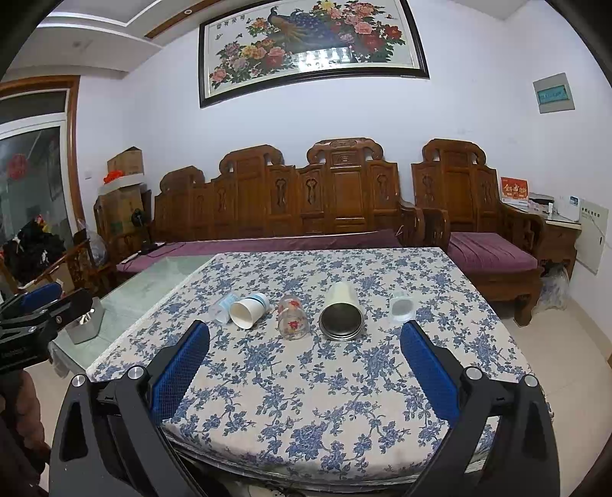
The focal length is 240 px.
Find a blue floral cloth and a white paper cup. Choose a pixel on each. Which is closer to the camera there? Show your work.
Blue floral cloth: pixel (311, 410), depth: about 31.2 cm
White paper cup: pixel (245, 311), depth: about 51.5 cm
Depths: 31.2 < 51.5
Closer: blue floral cloth
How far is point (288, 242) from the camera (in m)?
1.484
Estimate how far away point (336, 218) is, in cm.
156.2
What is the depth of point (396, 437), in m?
0.240
